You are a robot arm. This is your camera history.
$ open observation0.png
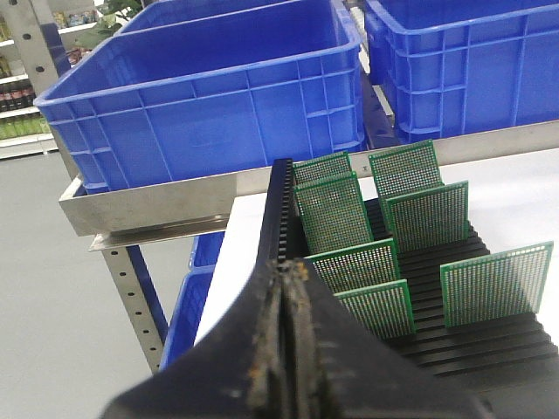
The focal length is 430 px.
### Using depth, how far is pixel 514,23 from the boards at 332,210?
12.6 inches.

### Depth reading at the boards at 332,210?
15.5 inches.

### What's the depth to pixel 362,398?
2.2 inches.

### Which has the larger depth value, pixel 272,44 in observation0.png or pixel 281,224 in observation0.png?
Pixel 272,44 in observation0.png.

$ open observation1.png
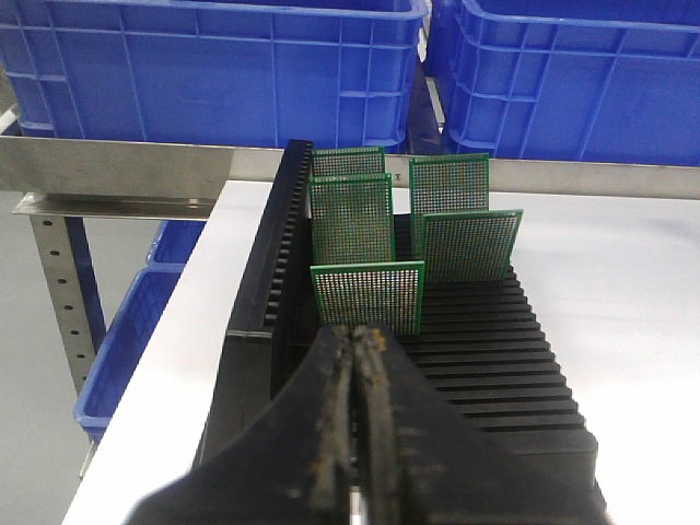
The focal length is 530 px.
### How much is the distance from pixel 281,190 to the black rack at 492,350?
6.6 inches.

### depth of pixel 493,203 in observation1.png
22.3 inches.

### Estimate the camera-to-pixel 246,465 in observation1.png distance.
2.6 inches.

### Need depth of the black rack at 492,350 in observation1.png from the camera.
12.6 inches.

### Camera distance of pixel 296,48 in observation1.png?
20.2 inches.

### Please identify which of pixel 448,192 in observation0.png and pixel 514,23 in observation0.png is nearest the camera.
Pixel 448,192 in observation0.png.

